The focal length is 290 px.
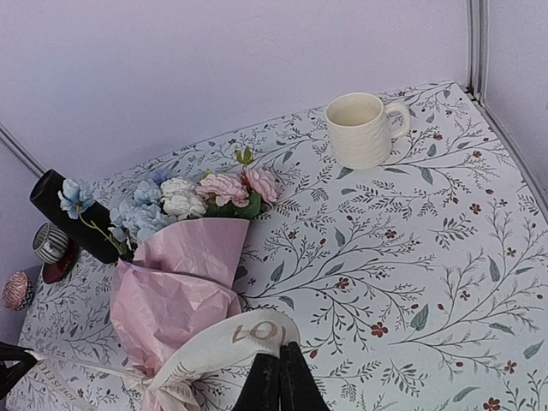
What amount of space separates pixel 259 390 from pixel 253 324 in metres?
0.032

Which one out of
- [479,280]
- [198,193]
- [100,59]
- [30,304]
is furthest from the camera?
[30,304]

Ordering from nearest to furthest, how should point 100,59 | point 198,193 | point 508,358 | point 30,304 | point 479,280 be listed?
point 508,358 → point 479,280 → point 198,193 → point 100,59 → point 30,304

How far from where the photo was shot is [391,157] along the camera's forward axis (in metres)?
0.435

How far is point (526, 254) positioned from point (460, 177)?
14.9 cm

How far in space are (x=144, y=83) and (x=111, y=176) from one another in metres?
0.339

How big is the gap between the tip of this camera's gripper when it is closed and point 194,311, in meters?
0.240

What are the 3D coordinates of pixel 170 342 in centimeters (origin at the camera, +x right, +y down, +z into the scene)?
(-11.2, 14.9, 27.4)

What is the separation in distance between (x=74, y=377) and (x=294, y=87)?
70.7 cm

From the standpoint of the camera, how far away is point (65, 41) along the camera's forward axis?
438 millimetres

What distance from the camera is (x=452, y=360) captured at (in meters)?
0.240

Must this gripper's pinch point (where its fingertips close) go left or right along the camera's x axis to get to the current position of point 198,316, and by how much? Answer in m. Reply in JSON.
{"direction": "left", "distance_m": 0.088}

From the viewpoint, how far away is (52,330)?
0.471 m

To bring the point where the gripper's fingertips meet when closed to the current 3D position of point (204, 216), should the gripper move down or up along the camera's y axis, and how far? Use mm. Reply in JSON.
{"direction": "up", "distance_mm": 34}

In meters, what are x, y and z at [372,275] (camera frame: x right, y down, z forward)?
(0.119, 0.088, 0.337)

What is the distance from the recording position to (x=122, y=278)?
0.304m

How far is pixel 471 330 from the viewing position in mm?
250

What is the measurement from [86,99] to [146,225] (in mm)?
429

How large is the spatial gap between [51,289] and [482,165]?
3.056ft

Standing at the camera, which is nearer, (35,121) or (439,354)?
(439,354)

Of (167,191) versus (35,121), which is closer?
(167,191)

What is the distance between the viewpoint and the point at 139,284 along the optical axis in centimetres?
28.9

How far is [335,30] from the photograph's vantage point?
0.451m

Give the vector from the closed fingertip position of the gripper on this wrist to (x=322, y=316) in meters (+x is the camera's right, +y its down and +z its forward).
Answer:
(0.055, 0.083, 0.235)

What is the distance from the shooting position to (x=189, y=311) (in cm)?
30.2

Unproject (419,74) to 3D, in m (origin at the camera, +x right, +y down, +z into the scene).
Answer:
(0.292, -0.261, 0.500)

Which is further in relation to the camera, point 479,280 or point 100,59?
point 100,59
